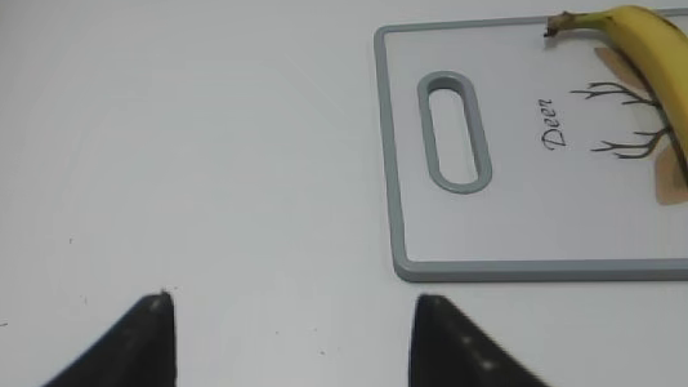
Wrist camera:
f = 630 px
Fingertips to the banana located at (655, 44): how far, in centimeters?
I estimate 41.7 centimeters.
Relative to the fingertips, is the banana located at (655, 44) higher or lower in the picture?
The banana located at (655, 44) is higher in the picture.
